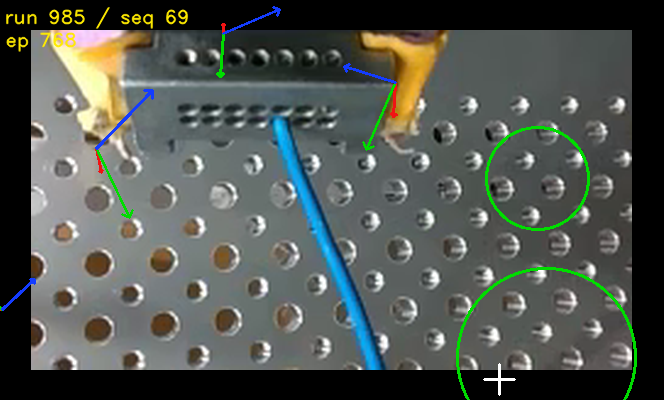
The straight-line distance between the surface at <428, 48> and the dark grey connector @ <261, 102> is 1in.
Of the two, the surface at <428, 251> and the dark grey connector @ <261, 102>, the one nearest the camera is the dark grey connector @ <261, 102>.
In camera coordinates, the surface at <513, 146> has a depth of 11in.
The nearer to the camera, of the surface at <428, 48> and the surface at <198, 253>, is the surface at <428, 48>.
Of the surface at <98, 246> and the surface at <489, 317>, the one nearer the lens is the surface at <98, 246>.
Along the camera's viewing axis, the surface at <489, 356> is 11in out.
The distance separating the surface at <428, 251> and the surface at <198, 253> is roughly 3in.
